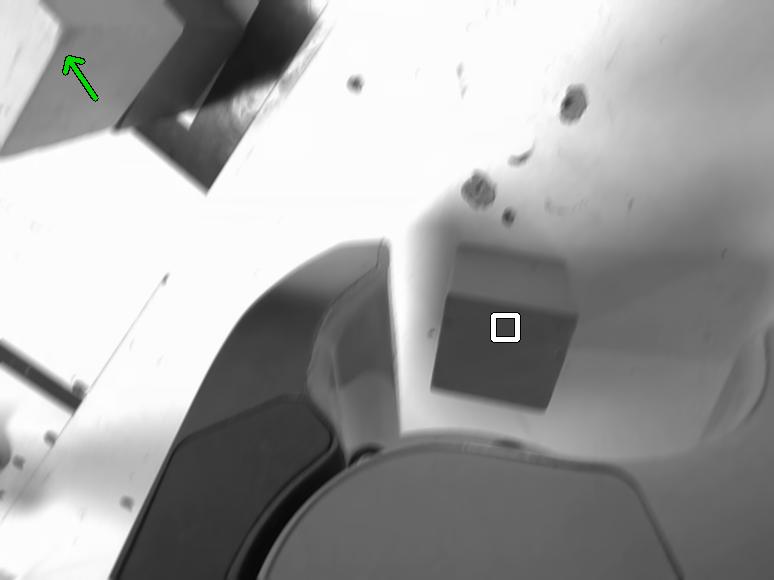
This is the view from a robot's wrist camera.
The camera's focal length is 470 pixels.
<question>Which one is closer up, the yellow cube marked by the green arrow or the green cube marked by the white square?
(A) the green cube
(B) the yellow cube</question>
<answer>(B)</answer>
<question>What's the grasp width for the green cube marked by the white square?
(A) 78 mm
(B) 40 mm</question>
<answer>(B)</answer>
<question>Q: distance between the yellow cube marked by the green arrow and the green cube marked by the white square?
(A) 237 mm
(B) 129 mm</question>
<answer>(B)</answer>
